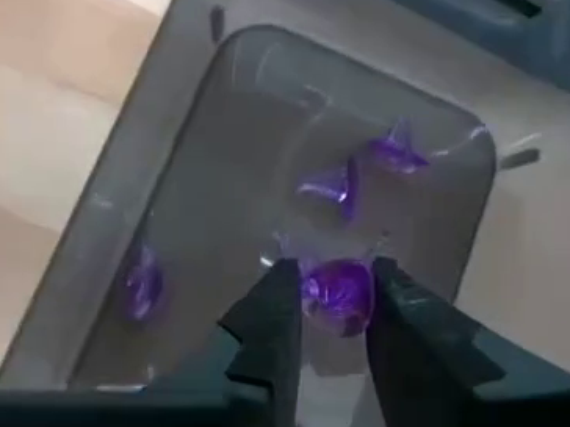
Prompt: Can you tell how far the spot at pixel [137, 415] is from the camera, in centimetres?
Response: 3 centimetres

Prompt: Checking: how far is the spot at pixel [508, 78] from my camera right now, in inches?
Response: 8 inches

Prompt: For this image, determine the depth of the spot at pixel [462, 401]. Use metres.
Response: 0.06 metres

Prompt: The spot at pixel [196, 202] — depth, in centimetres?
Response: 18 centimetres

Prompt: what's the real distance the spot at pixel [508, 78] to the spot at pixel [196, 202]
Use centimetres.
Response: 13 centimetres

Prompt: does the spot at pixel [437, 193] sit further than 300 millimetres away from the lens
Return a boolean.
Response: false

